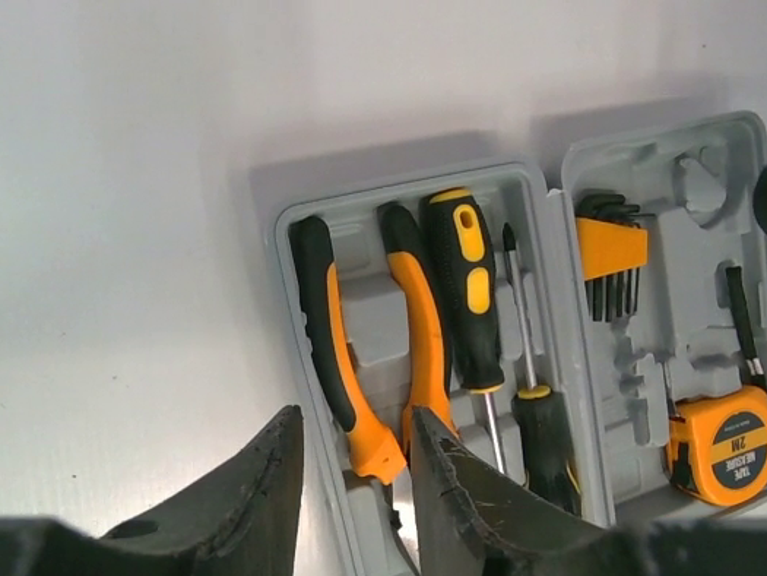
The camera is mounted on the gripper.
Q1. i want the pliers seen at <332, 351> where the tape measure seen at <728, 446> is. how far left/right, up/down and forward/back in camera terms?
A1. right: 19.5 centimetres, down: 4.8 centimetres, forward: 7.0 centimetres

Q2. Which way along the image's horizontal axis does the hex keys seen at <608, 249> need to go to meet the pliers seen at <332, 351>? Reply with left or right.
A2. left

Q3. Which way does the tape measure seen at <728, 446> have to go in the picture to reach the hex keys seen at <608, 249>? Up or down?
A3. up

